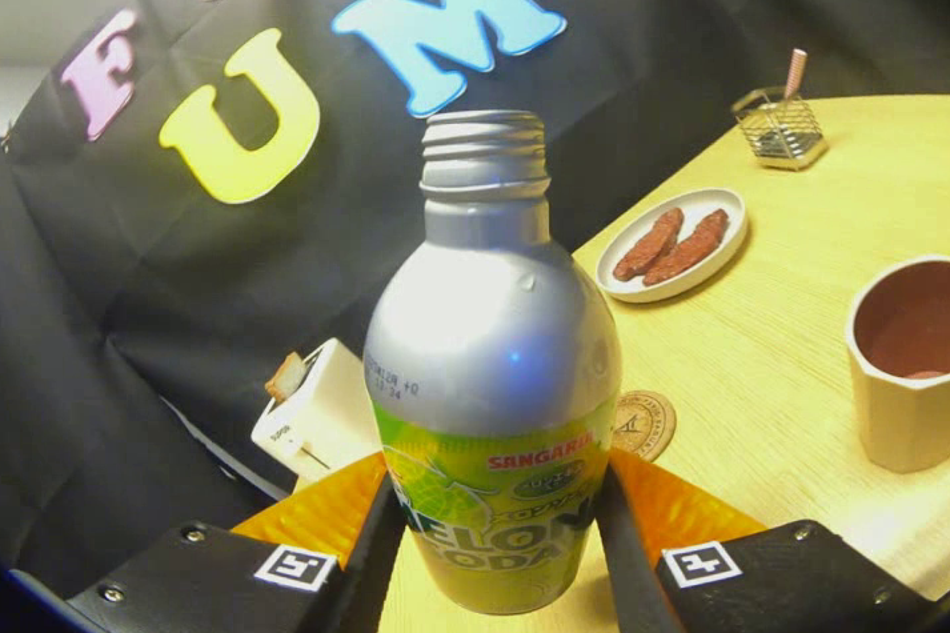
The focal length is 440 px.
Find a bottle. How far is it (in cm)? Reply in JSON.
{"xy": [493, 369], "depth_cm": 8.3}
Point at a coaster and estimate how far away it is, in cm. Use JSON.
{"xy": [642, 424], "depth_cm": 31.7}
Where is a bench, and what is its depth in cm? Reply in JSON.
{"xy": [836, 381], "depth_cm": 22.5}
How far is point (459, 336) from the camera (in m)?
0.085
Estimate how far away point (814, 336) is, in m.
0.268
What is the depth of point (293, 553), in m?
0.068
